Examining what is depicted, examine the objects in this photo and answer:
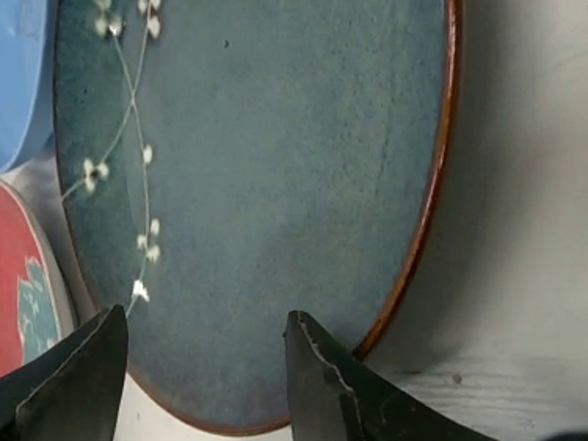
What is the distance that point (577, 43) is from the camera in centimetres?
12.6

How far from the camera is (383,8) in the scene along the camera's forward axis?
0.152 m

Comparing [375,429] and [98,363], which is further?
[98,363]

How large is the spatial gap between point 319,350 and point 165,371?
113 mm

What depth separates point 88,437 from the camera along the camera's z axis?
0.350 ft

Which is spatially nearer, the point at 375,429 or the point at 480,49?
the point at 375,429

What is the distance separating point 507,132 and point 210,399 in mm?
117

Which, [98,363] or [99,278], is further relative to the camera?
[99,278]

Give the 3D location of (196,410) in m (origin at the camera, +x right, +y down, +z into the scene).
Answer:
(-0.031, 0.061, 0.193)

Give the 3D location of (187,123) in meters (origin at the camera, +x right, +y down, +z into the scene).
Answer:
(-0.039, -0.035, 0.223)

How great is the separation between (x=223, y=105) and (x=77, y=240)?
10.2cm

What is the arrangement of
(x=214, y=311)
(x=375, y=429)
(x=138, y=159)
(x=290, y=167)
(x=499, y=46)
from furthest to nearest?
(x=138, y=159) → (x=214, y=311) → (x=290, y=167) → (x=499, y=46) → (x=375, y=429)

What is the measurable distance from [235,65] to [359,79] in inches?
2.19

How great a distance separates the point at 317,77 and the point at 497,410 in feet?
0.316

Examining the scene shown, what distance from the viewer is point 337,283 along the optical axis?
0.164 m

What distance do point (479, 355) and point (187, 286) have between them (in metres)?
0.112

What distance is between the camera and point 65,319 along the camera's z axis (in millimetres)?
301

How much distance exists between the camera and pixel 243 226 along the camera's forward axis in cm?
19.9

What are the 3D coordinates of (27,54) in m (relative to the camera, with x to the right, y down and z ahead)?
(-0.164, -0.102, 0.368)

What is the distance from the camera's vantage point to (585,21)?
125 mm

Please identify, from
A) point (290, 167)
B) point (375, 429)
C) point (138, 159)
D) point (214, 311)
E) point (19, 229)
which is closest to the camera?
point (375, 429)

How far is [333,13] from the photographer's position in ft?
0.545

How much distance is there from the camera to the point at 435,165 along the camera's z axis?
12.2 cm
